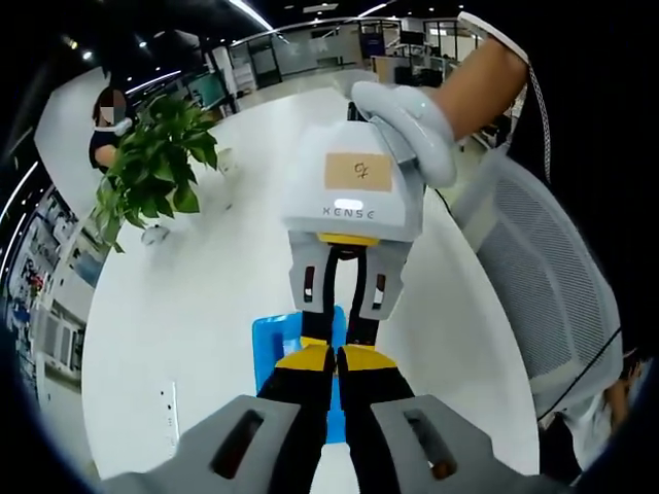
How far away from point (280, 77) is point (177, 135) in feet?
20.169

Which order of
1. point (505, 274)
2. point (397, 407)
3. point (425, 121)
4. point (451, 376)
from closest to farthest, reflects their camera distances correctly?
point (397, 407)
point (425, 121)
point (451, 376)
point (505, 274)

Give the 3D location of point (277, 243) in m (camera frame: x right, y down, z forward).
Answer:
(-0.108, -0.008, 0.411)

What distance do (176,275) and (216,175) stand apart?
40.1 cm

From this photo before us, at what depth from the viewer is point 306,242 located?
151 millimetres

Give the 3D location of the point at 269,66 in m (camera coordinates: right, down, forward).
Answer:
(-1.727, -4.886, 4.140)

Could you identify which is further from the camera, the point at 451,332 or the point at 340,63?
the point at 340,63

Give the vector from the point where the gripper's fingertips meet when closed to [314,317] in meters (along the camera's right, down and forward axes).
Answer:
(-0.018, -0.006, 0.043)

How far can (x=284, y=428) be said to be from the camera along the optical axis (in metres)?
0.042

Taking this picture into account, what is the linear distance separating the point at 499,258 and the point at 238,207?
1.960ft

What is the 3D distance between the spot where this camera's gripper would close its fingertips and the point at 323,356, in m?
0.018

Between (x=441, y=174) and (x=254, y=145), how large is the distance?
83.4cm

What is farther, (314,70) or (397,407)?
(314,70)

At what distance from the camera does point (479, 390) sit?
199 mm

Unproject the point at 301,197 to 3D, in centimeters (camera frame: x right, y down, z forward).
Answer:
(-1.3, -2.0, 8.3)

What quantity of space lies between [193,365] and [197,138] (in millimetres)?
439

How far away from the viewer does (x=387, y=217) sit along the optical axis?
79mm

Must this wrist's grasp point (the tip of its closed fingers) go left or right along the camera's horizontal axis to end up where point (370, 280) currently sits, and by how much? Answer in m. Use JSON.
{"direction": "right", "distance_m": 0.022}

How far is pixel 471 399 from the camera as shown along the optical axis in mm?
194

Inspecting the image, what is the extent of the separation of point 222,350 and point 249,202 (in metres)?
0.357

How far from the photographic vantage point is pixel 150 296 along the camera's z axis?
1.246ft

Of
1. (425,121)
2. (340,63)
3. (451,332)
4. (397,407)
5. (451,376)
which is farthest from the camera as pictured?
(340,63)

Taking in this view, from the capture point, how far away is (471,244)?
15.48 inches

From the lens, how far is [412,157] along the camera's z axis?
8.3 cm

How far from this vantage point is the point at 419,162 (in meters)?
0.084

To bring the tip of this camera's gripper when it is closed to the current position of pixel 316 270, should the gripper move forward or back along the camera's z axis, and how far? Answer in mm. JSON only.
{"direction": "forward", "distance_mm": 40}

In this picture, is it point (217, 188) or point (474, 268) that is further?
point (217, 188)
